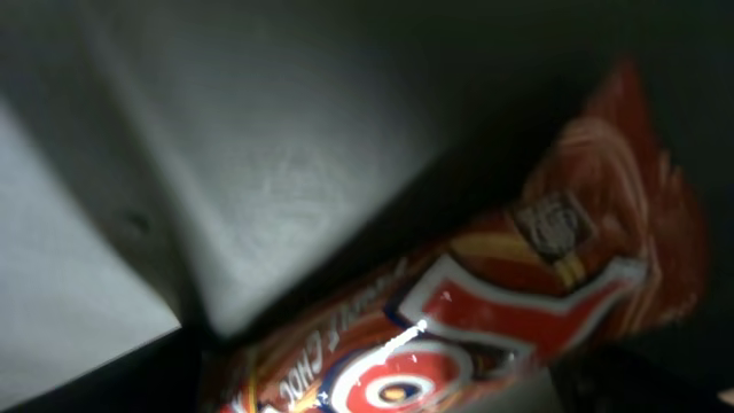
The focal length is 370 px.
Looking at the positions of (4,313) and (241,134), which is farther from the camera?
(4,313)

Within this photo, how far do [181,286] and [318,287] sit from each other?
0.030 m

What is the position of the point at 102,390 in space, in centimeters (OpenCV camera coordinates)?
(-4.8, 3.3, 6.6)

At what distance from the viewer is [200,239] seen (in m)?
0.075

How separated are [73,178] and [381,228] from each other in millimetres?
57

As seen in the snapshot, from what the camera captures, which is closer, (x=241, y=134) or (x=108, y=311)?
(x=241, y=134)

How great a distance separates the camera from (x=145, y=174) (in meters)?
0.066

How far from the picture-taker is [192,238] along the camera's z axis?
2.95 inches

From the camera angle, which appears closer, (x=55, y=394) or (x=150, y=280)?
(x=55, y=394)

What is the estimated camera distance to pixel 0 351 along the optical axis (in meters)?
0.091

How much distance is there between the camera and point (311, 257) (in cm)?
8.0

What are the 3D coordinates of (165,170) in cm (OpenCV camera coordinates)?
(-3.6, -0.6, 6.6)

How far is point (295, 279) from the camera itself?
84 millimetres

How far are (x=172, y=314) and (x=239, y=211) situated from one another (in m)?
0.037

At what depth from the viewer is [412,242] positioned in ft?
0.263

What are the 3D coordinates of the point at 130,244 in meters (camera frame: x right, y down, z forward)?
(-0.049, 0.008, 0.075)

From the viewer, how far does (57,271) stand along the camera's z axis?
0.249ft

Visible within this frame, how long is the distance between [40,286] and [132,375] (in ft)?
0.094

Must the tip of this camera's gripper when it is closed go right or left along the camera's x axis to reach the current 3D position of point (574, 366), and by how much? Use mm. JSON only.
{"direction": "right", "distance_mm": 48}

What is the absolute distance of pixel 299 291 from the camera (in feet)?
0.282

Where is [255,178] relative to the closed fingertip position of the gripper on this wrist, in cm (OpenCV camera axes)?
(-2.0, -3.9, -2.8)

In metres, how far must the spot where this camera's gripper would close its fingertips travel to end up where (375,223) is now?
0.036
